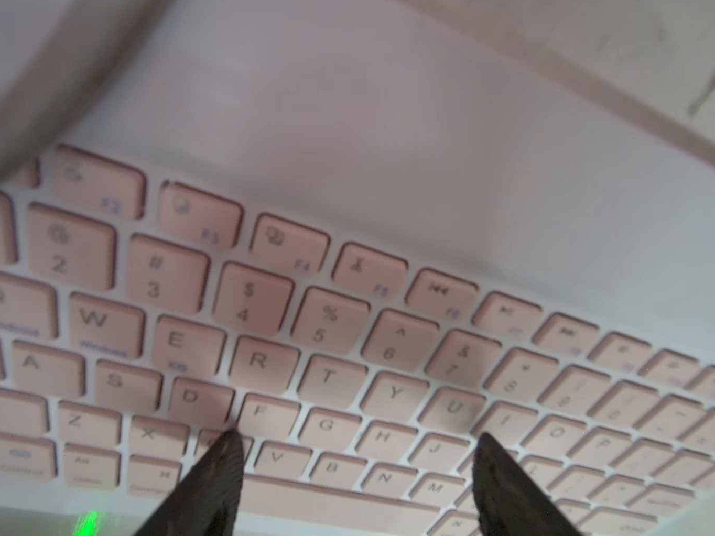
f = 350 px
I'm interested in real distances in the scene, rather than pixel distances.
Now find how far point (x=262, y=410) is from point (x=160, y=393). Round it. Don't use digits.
One inch
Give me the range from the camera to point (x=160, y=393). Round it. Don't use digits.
Three inches
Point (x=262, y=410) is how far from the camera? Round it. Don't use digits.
Four inches
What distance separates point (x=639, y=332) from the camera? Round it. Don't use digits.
Three inches
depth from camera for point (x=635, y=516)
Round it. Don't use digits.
Five inches
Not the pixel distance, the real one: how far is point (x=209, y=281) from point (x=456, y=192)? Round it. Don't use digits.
Two inches
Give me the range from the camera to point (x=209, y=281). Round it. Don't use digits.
Three inches
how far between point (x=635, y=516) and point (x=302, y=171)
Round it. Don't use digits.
Seven inches
